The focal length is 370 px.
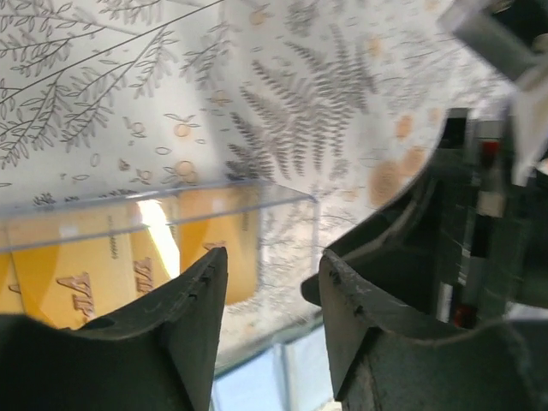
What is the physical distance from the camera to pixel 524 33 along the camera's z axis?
12.3 cm

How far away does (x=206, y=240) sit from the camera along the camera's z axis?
25.2cm

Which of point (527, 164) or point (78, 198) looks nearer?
point (527, 164)

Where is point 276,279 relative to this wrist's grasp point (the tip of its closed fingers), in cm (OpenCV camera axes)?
(0.4, 4.1, 15.4)

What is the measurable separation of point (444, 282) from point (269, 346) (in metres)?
0.206

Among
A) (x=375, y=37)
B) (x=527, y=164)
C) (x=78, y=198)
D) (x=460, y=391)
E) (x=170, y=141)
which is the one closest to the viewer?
(x=460, y=391)

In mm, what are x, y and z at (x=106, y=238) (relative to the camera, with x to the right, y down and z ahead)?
(-99, 20, 217)

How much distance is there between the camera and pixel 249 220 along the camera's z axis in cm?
27.3

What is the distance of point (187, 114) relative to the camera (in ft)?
0.752

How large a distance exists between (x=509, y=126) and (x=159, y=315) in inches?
5.82

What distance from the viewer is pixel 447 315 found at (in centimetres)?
15.5

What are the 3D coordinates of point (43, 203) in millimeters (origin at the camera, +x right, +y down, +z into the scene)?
(-125, -1, 198)

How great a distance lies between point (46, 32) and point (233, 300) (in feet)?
0.673

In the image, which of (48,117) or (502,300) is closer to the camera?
(502,300)

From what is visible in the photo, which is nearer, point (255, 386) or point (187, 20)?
point (187, 20)

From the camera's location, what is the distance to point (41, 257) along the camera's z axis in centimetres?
19.7

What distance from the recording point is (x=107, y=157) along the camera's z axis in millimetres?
210

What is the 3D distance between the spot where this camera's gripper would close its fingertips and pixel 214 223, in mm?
113

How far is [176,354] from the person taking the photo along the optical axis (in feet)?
0.257

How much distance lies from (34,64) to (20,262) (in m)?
0.102

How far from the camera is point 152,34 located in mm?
207

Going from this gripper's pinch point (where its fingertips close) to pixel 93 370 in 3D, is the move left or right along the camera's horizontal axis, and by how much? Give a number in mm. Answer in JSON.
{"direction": "left", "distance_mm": 23}

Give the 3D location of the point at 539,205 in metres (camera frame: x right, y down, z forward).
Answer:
(0.105, 0.000, 0.144)

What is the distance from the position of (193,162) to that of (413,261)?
0.147 m

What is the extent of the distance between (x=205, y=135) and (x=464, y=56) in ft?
0.933

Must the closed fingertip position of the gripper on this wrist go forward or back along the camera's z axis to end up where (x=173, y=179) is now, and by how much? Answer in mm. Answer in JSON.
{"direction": "forward", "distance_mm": 85}

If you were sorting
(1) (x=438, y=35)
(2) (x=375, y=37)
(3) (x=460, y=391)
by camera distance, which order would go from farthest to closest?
1. (1) (x=438, y=35)
2. (2) (x=375, y=37)
3. (3) (x=460, y=391)
